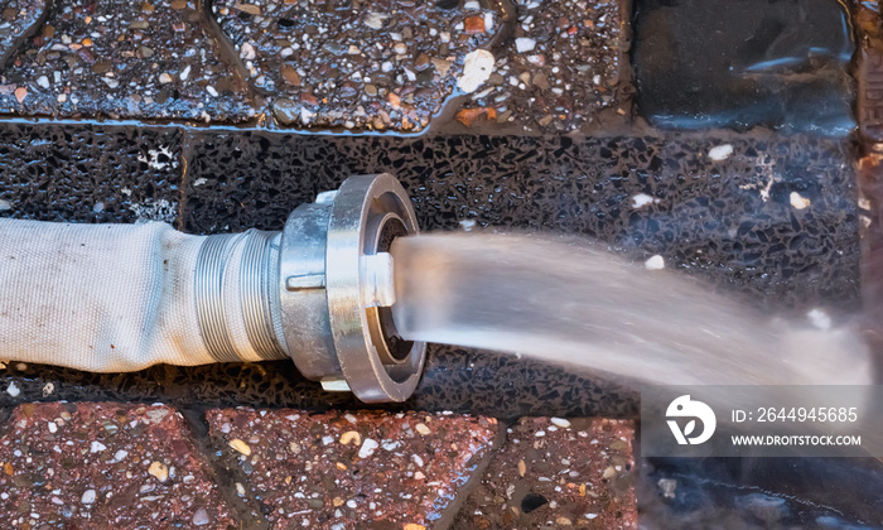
<question>Tell me the width of the metal coupling seen at column 315, row 293 in the real world. I need it in centimeters.</question>
<answer>8.6 cm.</answer>
<question>Work out how far the metal coupling seen at column 315, row 293 is from the camera's viewpoint. I need it in centimeters.</question>
<answer>49.8 cm.</answer>
